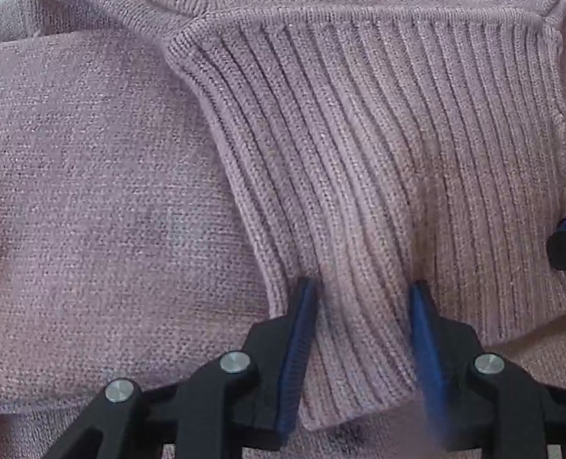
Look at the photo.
[request] What depth does the camera see the spot at pixel (177, 422) at?
[reply] Roughly 0.072 m
[request] What depth does the camera see the spot at pixel (76, 297) at?
[reply] Roughly 0.109 m
[request] What depth does the camera see the spot at pixel (372, 9) at?
[reply] Roughly 0.135 m
[request] What depth does the camera see the spot at pixel (205, 133) at?
[reply] Roughly 0.129 m
[request] What depth does the camera see the spot at pixel (442, 231) at?
[reply] Roughly 0.119 m
[request] What depth does the camera see the spot at pixel (337, 282) at?
[reply] Roughly 0.114 m
[request] The spot at pixel (364, 291) is how far from the camera?
[reply] Roughly 0.110 m
